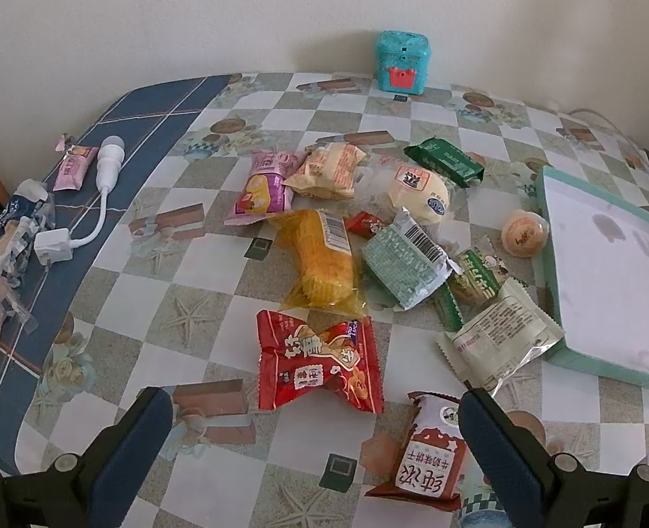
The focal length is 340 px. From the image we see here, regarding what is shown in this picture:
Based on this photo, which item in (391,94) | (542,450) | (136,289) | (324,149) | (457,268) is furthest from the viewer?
(391,94)

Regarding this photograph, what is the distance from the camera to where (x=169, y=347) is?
0.827ft

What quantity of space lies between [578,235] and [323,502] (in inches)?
14.22

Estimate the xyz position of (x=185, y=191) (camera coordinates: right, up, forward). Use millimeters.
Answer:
(-159, 86, 363)

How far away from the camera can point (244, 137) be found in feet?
1.375

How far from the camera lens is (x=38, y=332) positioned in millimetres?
263

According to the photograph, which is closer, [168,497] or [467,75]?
[168,497]

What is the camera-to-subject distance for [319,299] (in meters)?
0.250

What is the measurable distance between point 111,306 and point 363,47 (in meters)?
0.532

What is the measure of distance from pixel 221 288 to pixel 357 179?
0.535ft

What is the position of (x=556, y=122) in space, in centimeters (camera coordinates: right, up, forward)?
(38.9, 24.8, 43.9)

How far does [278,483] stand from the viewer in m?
0.190

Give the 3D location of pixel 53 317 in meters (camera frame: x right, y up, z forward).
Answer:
(-0.287, -0.050, 0.273)

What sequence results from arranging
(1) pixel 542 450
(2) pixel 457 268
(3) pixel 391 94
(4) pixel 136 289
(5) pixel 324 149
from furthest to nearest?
(3) pixel 391 94 → (5) pixel 324 149 → (4) pixel 136 289 → (2) pixel 457 268 → (1) pixel 542 450

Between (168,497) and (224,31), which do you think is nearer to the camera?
(168,497)

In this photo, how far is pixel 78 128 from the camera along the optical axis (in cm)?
69.7

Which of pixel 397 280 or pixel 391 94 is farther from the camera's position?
pixel 391 94

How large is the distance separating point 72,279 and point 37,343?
83 millimetres

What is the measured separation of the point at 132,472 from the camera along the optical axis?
2.58 inches

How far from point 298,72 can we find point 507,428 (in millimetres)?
612

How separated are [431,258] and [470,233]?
3.65 inches

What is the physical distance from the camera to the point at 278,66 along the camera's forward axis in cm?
54.6

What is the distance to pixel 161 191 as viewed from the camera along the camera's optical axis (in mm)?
368
